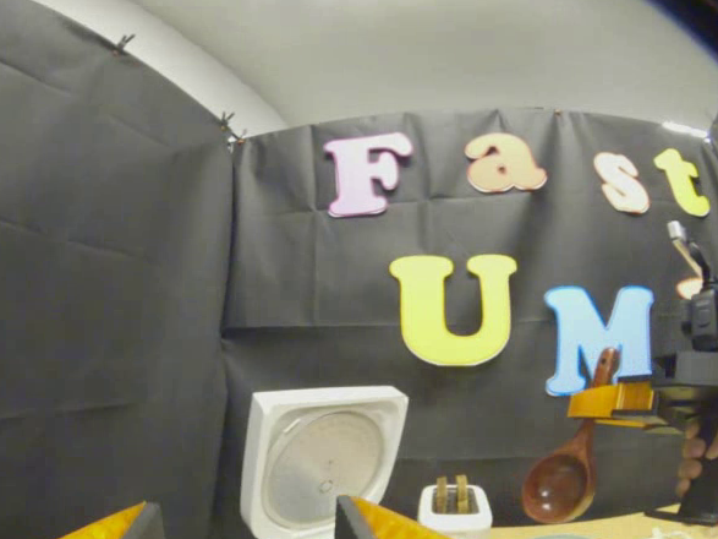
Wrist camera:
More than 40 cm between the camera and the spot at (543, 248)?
yes
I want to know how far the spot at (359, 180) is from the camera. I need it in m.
Around 1.308 m.
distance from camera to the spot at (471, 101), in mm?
That's 2814 mm.
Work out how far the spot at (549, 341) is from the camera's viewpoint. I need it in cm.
It's 98.1 cm away.
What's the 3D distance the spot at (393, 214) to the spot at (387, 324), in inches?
15.3 in
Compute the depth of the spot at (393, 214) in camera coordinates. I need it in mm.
That's 1223 mm.
